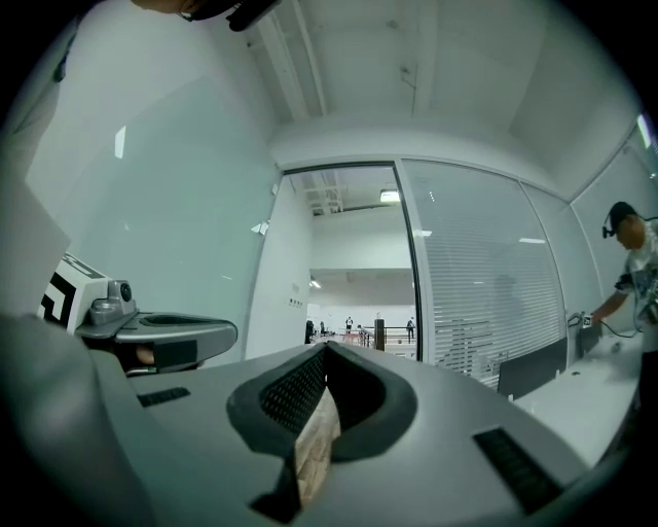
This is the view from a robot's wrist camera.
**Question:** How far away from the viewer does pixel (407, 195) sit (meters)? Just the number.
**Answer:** 0.957

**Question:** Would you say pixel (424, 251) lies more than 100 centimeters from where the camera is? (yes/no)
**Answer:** no

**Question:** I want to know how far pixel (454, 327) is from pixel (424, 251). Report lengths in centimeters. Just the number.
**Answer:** 44.6

